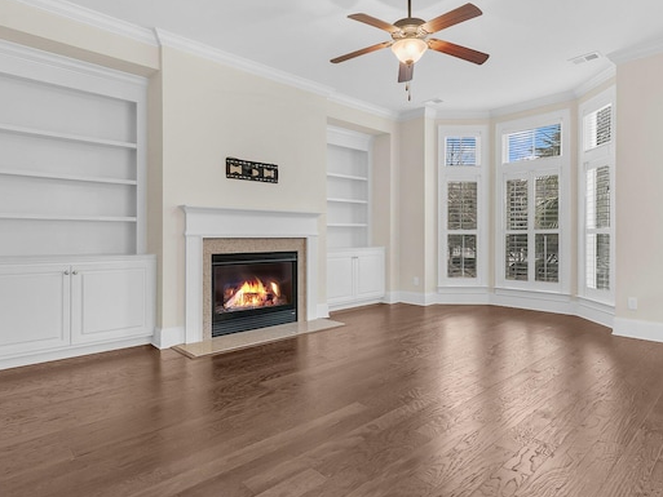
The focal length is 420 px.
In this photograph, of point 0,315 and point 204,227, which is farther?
point 204,227

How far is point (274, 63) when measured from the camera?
4720 millimetres

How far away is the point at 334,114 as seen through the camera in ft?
19.1

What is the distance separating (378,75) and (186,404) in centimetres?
410

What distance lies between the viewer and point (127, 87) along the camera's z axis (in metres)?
4.31

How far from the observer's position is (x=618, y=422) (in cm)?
231

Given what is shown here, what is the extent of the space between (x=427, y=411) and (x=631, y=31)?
13.1ft

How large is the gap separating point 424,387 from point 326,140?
148 inches

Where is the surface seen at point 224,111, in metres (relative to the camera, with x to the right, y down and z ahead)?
(-1.14, -1.46, 4.54)

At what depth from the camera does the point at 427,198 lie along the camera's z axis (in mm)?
6473

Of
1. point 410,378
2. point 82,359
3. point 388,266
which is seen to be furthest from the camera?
point 388,266

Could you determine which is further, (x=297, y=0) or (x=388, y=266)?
(x=388, y=266)

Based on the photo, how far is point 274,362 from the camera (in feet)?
12.0

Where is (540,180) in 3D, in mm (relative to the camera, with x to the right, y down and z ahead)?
(3037, -992, 5888)

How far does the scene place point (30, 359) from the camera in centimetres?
366

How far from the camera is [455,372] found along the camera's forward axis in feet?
10.7

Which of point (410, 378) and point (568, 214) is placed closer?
point (410, 378)

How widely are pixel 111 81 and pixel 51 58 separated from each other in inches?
19.6

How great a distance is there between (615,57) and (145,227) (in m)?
5.25

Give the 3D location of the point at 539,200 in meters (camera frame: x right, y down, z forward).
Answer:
(3.02, -0.69, 5.89)

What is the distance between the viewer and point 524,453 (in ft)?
6.61

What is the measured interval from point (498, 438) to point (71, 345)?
351 centimetres

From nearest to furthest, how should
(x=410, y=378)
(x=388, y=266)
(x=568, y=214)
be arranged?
1. (x=410, y=378)
2. (x=568, y=214)
3. (x=388, y=266)
